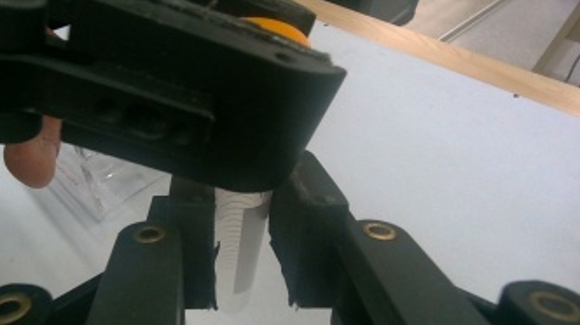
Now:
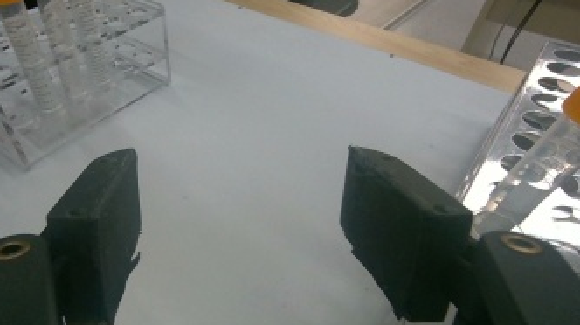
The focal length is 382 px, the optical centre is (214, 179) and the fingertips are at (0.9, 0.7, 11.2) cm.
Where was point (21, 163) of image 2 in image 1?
[96, 211]
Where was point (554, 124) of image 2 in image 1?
out of view
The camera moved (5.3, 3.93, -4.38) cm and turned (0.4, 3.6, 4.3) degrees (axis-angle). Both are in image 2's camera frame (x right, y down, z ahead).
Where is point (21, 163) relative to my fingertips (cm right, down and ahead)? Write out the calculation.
In image 1: (96, 211)
Lens distortion: small
Without the rotation = (96, 211) rotated by (-0.4, -3.6, -4.3) degrees = (72, 224)
Shift in y = 224 − 163 = 61 px
Pixels from centre = 224 − 179 = 45 px
Depth = (focal length × move down − pixels from centre × move ahead) / shift = (382 × 3.93 − 45 × (-4.38)) / 61 = (1501.26 − (-197.1)) / 61 = 1698.36 / 61 = 27.8 cm
Right of the camera = (x − centre x) × depth / focal length = (21 − 214) × 27.8 / 382 = -14.0 cm
Down from the camera = (y − centre y) × depth / focal length = (163 − 179) × 27.8 / 382 = -1.2 cm
Offset = (right, down, depth) − fingertips = (-14.0, -1.2, 27.8) − (0.9, 0.7, 11.2) = (-14.9, -1.9, 16.6) cm
Between the fingers? no
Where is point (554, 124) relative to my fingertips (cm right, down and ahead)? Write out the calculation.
In image 1: out of view, so can't triangulate
Depth by eye ≈ 14.1 cm
Right of the camera ≈ 12.7 cm
Down from the camera ≈ -2.1 cm
Offset = (right, down, depth) − fingertips = (12.7, -2.1, 14.1) − (0.9, 0.7, 11.2) = (11.8, -2.8, 2.9) cm
Between the fingers? no
